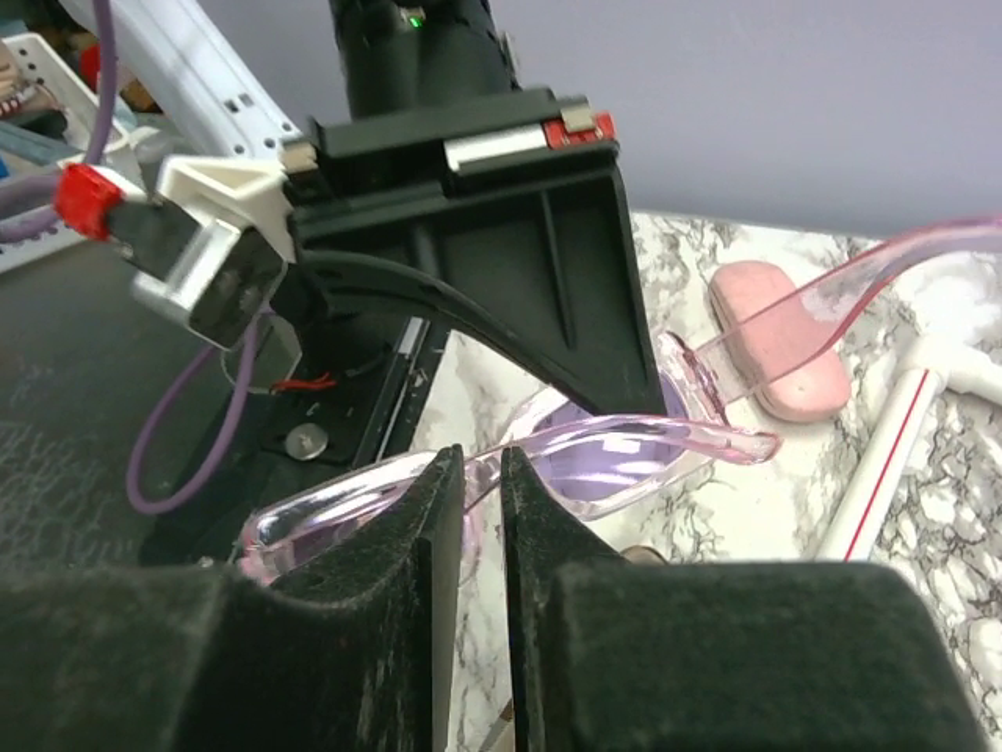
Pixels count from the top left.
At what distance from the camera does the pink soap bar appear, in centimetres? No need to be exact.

42 cm.

